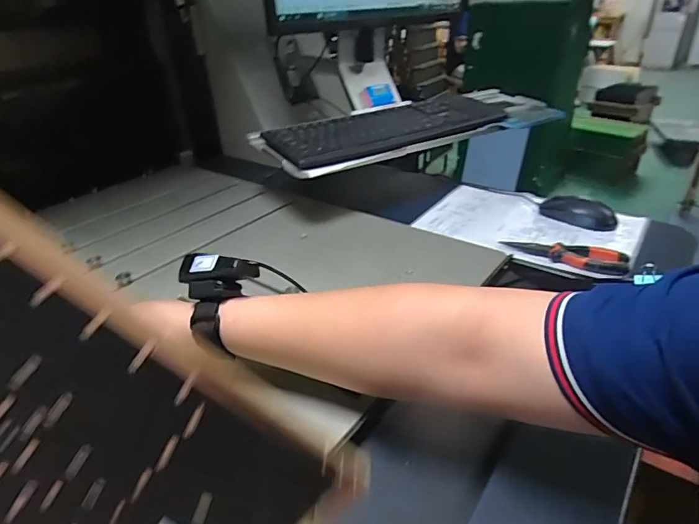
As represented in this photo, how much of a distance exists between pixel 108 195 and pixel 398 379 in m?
0.752

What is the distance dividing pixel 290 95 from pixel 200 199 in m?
0.381

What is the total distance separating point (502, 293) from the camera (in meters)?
0.333

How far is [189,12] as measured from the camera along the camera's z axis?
0.934 meters

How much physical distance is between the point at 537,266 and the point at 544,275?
0.016m

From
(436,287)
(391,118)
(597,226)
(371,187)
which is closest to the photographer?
(436,287)

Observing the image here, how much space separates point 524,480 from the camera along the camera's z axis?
1.107 ft

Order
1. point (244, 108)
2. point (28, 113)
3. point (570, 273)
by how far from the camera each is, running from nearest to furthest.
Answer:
point (570, 273)
point (244, 108)
point (28, 113)

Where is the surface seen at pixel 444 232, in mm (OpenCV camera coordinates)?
(144, -45, 696)

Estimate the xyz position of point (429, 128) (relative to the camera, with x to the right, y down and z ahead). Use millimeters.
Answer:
(135, -225, 769)

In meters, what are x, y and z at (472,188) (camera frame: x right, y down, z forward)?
(0.219, -0.131, 0.817)

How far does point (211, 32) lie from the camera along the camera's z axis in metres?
0.930

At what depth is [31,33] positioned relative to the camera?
106.2cm

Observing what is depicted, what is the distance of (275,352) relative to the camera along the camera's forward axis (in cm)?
38.5

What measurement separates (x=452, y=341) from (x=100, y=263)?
533 mm

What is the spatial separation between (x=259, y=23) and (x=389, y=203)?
15.99 inches

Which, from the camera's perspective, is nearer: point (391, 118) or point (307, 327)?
point (307, 327)

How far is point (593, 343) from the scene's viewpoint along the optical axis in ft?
0.858

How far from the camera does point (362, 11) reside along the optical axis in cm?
81.7

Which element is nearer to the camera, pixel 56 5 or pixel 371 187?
pixel 371 187

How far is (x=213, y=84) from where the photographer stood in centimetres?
102.2

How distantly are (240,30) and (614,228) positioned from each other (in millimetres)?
747

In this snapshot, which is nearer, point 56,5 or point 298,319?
point 298,319
